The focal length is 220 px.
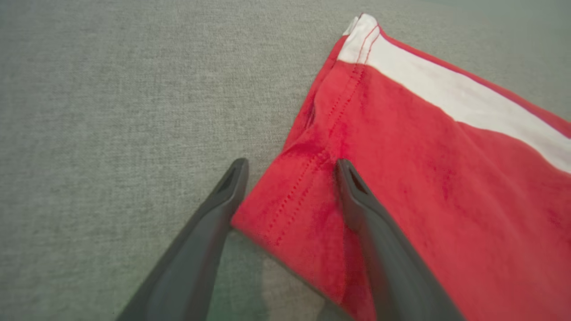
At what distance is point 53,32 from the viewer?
10.9 centimetres

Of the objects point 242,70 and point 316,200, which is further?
point 242,70

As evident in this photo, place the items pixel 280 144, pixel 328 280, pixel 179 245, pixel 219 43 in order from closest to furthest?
1. pixel 179 245
2. pixel 328 280
3. pixel 280 144
4. pixel 219 43

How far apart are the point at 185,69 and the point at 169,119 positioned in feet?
0.103

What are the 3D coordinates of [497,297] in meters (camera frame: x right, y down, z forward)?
(0.093, 0.063, 0.089)

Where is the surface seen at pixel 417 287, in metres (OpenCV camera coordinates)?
(0.035, 0.035, 0.056)

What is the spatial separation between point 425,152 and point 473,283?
0.208 ft

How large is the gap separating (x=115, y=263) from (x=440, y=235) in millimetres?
133

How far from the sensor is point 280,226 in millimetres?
87

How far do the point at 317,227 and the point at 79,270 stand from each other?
8.7 cm

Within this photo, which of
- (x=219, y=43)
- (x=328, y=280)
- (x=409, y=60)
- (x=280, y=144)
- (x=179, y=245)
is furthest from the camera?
(x=409, y=60)

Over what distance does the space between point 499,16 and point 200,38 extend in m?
0.317

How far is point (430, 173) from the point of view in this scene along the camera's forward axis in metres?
0.112

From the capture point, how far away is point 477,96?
149mm

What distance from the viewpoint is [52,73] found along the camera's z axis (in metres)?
0.098

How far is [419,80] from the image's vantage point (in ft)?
0.473

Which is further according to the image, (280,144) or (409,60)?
(409,60)

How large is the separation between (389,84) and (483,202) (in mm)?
82

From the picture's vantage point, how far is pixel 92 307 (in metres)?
0.068

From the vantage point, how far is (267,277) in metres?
0.081

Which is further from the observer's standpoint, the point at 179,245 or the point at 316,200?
the point at 316,200

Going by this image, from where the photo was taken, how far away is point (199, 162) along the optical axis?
94mm

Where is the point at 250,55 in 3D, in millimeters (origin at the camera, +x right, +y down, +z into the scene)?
(-20, -57, 125)
